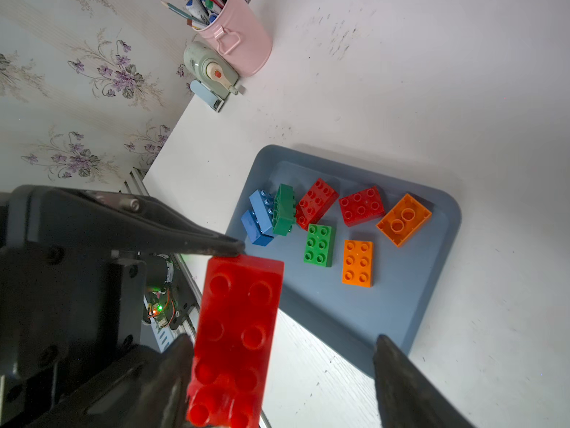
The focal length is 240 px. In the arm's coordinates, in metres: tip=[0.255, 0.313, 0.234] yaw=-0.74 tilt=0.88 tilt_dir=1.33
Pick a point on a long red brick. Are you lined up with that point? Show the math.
Long red brick: pixel (239, 331)
Going straight down, the gripper lands at: (377, 306)
Offset right in the image ~ -0.020 m
Offset up in the image ~ 0.004 m
Image right, in the arm's axes = (cos(yaw), sin(yaw)) = (cos(-0.74), sin(-0.74)) = (0.738, -0.674)
Image up, in the arm's axes = (-sin(yaw), cos(yaw)) = (0.674, 0.738)
Move = offset right * image right + offset up * image up = -0.020 * (0.738, -0.674) + 0.004 * (0.674, 0.738) = (-0.012, 0.016) m
New position = tip + move = (0.255, 0.313) + (-0.012, 0.016) = (0.243, 0.329) m
Distance to move = sqrt((-0.012)**2 + 0.016**2) = 0.02000 m
Lined up (within 0.02 m)? 0.02000 >= 0.02, so no
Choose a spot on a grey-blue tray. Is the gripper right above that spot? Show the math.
Grey-blue tray: pixel (342, 316)
Going straight down, the gripper lands at: (377, 306)
Offset right in the image ~ -0.042 m
Offset up in the image ~ -0.012 m
Image right, in the arm's axes = (cos(yaw), sin(yaw)) = (cos(-0.74), sin(-0.74)) = (0.738, -0.674)
Image up, in the arm's axes = (-sin(yaw), cos(yaw)) = (0.674, 0.738)
Move = offset right * image right + offset up * image up = -0.042 * (0.738, -0.674) + (-0.012) * (0.674, 0.738) = (-0.039, 0.019) m
New position = tip + move = (0.255, 0.313) + (-0.039, 0.019) = (0.216, 0.332) m
Distance to move = sqrt((-0.039)**2 + 0.019**2) = 0.043 m
Lined up (within 0.02 m)? 0.043 >= 0.02, so no
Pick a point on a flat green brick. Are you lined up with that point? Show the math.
Flat green brick: pixel (319, 244)
Going straight down, the gripper lands at: (377, 306)
Offset right in the image ~ -0.061 m
Offset up in the image ~ 0.068 m
Image right, in the arm's axes = (cos(yaw), sin(yaw)) = (cos(-0.74), sin(-0.74)) = (0.738, -0.674)
Image up, in the arm's axes = (-sin(yaw), cos(yaw)) = (0.674, 0.738)
Move = offset right * image right + offset up * image up = -0.061 * (0.738, -0.674) + 0.068 * (0.674, 0.738) = (0.001, 0.091) m
New position = tip + move = (0.255, 0.313) + (0.001, 0.091) = (0.256, 0.404) m
Distance to move = sqrt(0.001**2 + 0.091**2) = 0.091 m
Lined up (within 0.02 m)? 0.091 >= 0.02, so no
